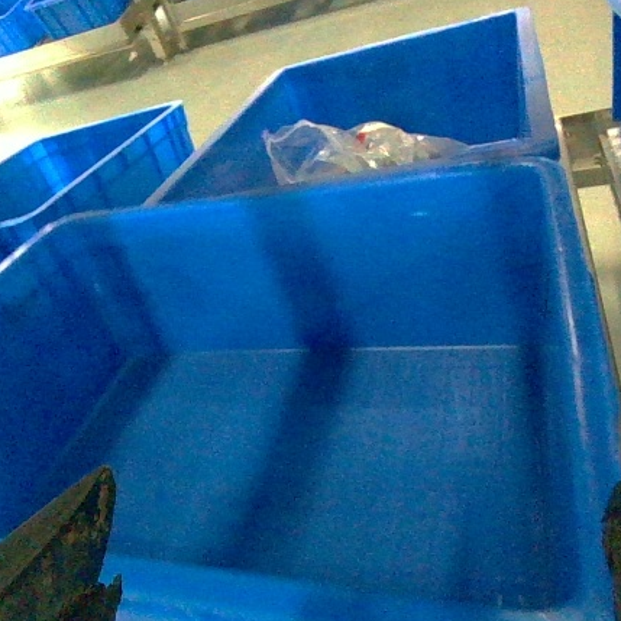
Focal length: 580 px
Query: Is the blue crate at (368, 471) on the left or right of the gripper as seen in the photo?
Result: Going by the photo, right.
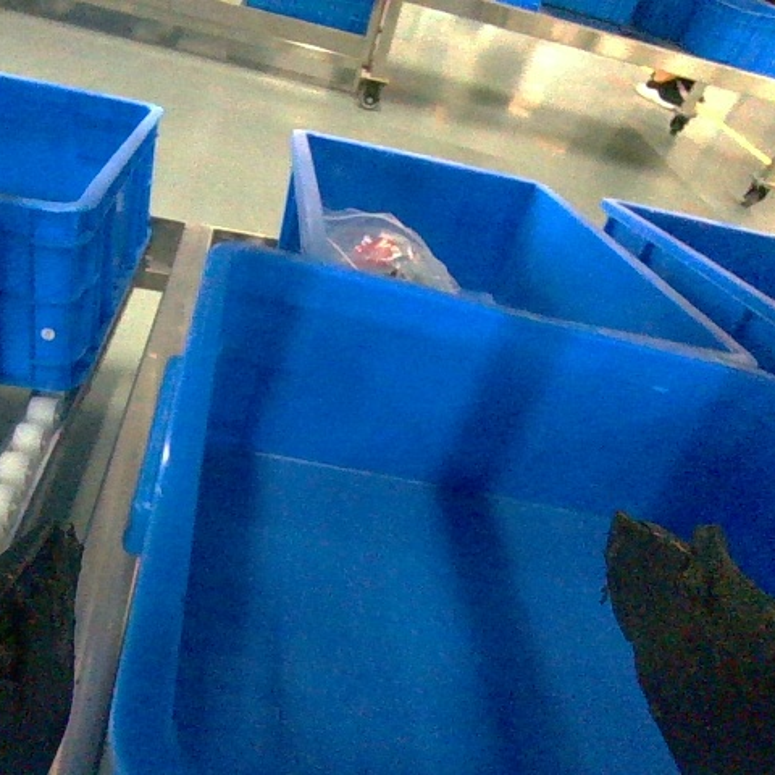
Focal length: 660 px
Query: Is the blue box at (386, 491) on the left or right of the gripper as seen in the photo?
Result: Going by the photo, right.
